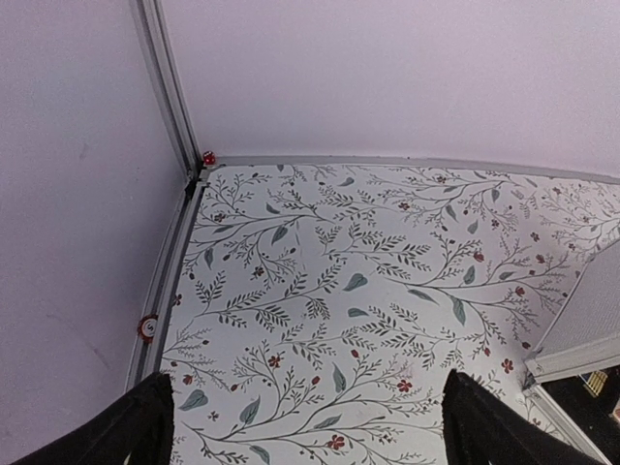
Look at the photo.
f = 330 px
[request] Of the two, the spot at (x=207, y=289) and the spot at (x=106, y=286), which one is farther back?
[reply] The spot at (x=207, y=289).
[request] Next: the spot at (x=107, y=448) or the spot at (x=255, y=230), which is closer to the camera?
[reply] The spot at (x=107, y=448).
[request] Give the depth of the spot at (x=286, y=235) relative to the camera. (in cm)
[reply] 42.8 centimeters.
